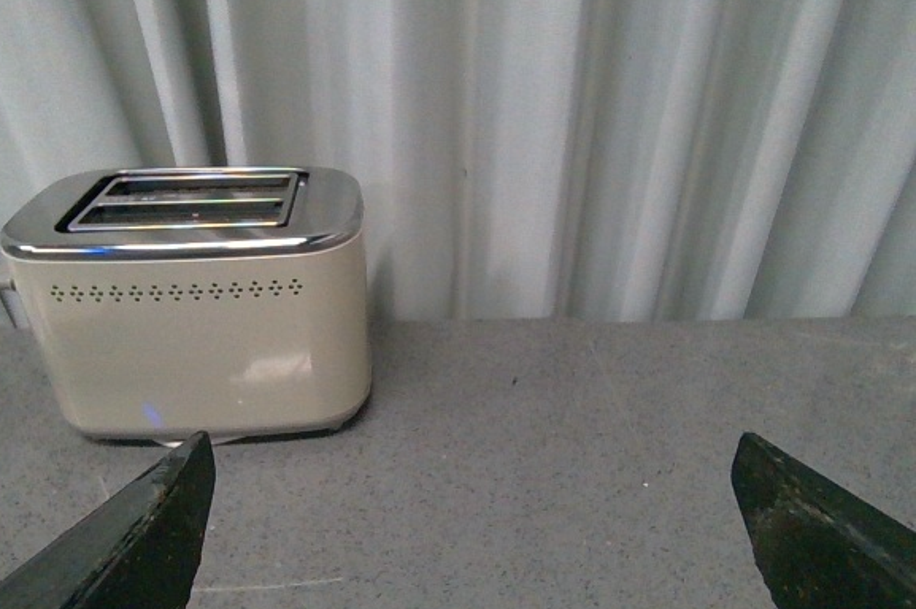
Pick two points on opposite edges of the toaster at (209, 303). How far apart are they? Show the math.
True span ≈ 23.8 cm
Edges: (26, 312), (365, 296)
Apparent span = √((365 − 26)² + (312 − 296)²) = 339 px
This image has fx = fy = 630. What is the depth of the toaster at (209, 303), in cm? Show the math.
Depth = focal length × true span / apparent span = 630 × 23.8 / 339 = 44.2 cm
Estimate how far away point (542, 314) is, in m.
0.684
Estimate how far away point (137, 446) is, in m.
0.506
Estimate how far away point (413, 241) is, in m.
0.649
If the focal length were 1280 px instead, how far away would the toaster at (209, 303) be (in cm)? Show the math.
Depth = focal length × true span / apparent span = 1280 × 23.8 / 339 = 89.9 cm
